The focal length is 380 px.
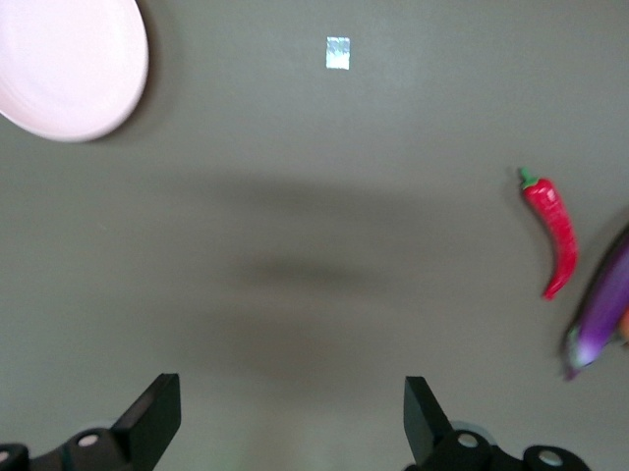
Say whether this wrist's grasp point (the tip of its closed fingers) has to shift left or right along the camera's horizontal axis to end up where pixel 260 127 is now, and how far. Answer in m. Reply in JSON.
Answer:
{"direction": "left", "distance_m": 0.054}

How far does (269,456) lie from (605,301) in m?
0.505

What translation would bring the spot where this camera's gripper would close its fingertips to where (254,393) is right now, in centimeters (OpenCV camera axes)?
(-8.0, 15.8, 37.7)

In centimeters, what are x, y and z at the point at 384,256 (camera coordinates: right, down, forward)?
(8.3, 2.1, 47.2)

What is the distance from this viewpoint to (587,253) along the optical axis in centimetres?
46.4

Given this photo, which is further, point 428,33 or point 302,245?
point 302,245

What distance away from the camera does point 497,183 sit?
440 mm

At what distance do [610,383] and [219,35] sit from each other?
2.180ft

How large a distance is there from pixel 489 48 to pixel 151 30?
1.174 ft

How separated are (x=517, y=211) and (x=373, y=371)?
27.8 centimetres

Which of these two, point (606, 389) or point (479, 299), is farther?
point (606, 389)

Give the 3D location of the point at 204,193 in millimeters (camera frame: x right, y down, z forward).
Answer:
(-134, -55, 454)

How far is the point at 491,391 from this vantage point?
52.7cm

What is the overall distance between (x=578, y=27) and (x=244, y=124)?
36.4cm

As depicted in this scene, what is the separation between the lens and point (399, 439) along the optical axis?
557mm

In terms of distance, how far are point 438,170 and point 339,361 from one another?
282 millimetres

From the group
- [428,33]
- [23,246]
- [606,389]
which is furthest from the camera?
[606,389]

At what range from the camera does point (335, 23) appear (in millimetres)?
394

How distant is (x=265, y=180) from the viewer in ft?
1.467

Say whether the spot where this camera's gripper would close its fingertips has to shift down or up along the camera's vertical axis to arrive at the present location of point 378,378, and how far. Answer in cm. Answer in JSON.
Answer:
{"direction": "down", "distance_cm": 13.0}

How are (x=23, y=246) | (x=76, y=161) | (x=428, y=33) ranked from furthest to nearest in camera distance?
(x=23, y=246)
(x=76, y=161)
(x=428, y=33)

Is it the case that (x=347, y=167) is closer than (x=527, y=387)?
Yes

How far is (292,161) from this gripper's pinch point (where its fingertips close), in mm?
315

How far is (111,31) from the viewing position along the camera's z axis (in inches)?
15.64

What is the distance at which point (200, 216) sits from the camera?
1.520 ft

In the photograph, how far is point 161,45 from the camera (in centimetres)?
40.6

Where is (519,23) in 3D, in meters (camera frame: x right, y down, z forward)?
(0.208, -0.224, 0.389)
